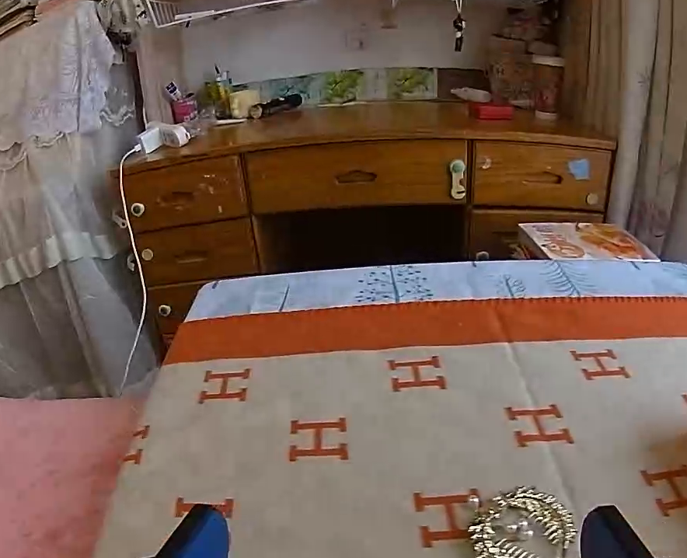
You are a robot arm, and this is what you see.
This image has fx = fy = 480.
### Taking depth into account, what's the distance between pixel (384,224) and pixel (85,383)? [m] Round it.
0.95

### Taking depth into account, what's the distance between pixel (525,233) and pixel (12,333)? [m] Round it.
1.38

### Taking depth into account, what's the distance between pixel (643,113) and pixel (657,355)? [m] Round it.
0.76

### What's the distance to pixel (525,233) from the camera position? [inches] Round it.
35

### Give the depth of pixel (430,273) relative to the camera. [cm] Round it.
57

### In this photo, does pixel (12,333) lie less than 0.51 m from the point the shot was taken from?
No.

